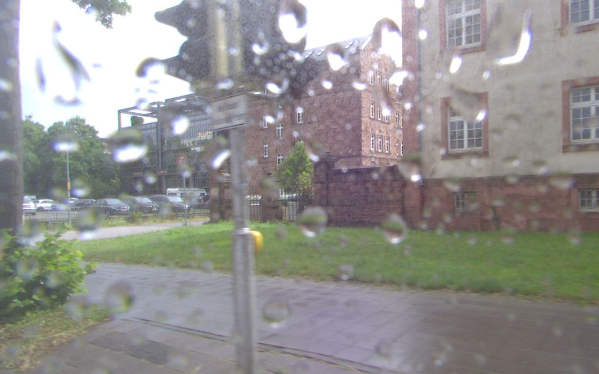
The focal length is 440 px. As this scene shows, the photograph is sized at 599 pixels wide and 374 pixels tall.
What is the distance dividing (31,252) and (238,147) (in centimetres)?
5983

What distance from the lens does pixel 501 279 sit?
588cm

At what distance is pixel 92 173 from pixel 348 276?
77.1 m

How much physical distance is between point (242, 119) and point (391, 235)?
9.31m

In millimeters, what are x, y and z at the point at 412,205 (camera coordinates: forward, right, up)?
(15373, 4014, -637)

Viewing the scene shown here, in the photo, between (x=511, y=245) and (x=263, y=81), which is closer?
(x=263, y=81)

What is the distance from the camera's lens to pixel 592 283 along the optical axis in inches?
211

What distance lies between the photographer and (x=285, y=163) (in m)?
49.3

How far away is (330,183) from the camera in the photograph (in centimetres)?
1736

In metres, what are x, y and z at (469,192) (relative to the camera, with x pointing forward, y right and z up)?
(14.16, 5.63, -0.16)

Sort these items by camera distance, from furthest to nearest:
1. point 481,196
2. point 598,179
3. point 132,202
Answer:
point 132,202, point 481,196, point 598,179

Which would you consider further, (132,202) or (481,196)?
(132,202)

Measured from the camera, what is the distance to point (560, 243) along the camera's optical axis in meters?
9.16

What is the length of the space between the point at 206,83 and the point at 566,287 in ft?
16.1

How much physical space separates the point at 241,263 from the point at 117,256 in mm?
3814

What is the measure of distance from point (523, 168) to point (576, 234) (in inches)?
120

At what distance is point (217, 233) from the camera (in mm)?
14355

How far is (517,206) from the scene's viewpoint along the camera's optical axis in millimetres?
13150

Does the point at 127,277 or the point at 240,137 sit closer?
the point at 127,277

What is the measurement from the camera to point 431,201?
586 inches

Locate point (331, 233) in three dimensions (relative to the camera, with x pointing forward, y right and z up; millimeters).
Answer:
(12949, 961, -1318)

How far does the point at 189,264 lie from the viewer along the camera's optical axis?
9.09 meters

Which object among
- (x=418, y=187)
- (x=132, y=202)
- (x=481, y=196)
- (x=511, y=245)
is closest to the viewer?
(x=511, y=245)
